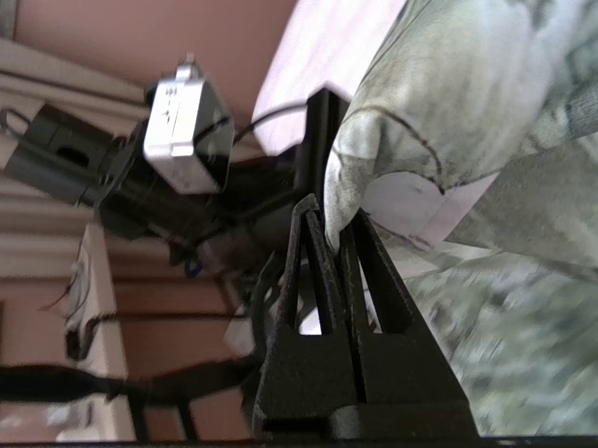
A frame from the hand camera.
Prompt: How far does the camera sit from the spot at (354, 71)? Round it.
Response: 66 cm

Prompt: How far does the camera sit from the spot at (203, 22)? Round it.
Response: 134 cm

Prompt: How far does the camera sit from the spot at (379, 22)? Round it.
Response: 63 cm

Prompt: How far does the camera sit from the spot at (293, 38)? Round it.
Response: 85 cm

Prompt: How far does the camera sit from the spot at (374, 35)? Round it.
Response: 63 cm

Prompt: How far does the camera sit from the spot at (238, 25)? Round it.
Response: 141 cm

